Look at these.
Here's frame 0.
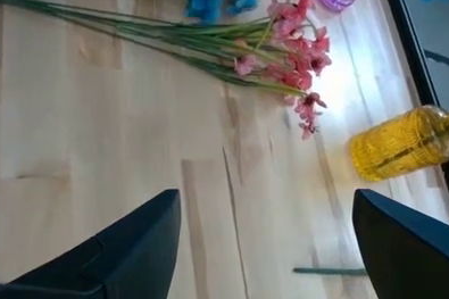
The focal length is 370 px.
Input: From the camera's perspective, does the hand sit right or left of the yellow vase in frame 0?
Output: left
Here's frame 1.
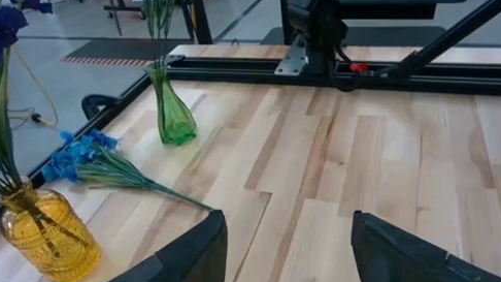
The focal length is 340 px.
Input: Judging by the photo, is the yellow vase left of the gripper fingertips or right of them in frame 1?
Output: left
